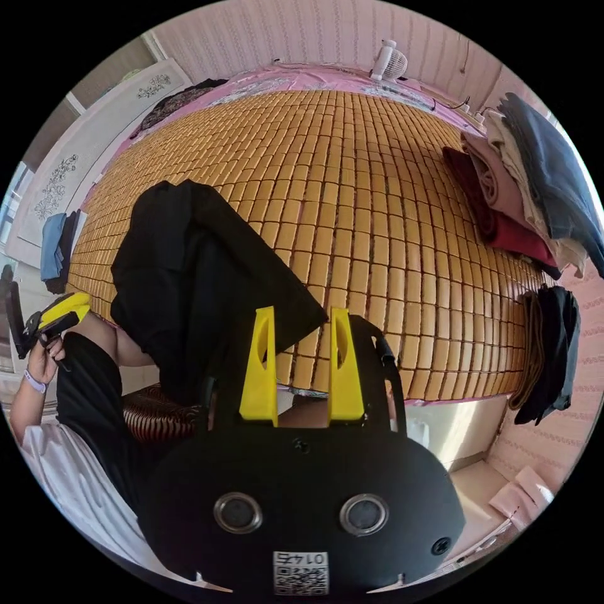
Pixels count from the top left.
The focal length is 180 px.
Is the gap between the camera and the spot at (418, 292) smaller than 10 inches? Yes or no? Yes
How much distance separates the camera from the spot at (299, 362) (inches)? 6.7 inches
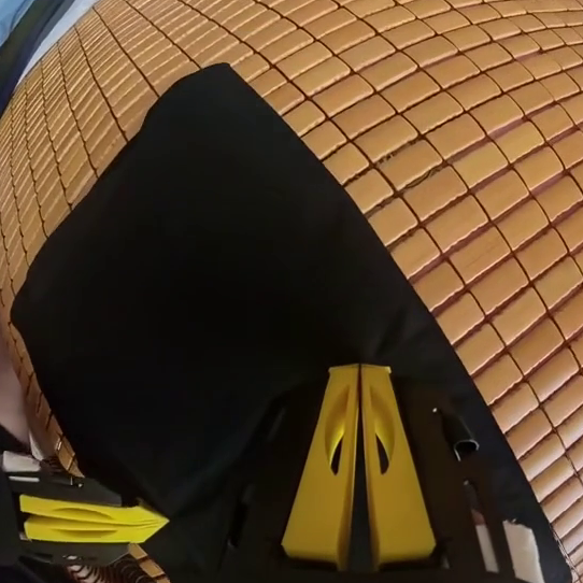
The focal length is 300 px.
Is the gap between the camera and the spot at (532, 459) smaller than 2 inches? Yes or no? No
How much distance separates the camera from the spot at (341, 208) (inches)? 6.5 inches
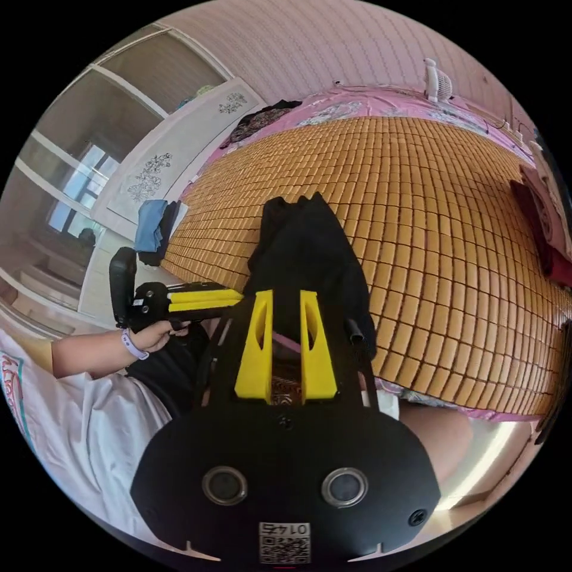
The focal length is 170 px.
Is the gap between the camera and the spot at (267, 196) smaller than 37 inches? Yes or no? Yes
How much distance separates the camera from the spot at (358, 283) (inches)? 7.9 inches
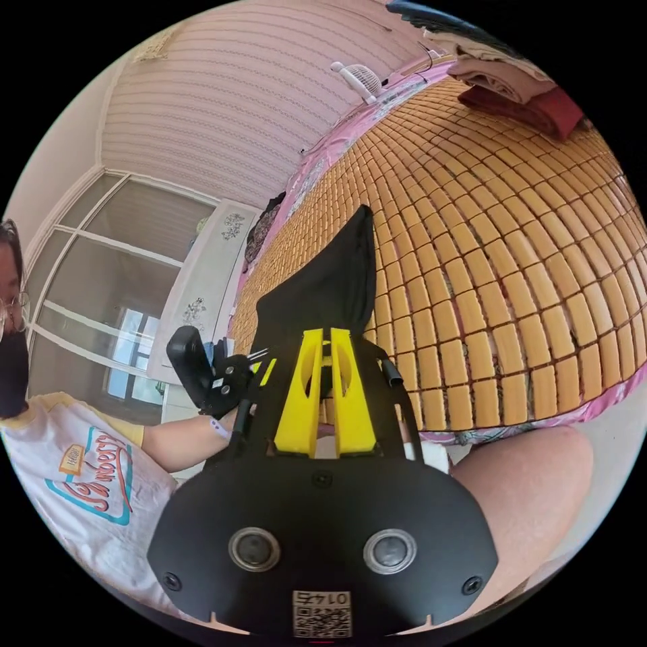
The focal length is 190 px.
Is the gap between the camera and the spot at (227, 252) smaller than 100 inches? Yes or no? Yes
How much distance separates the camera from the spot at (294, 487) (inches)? 1.6 inches
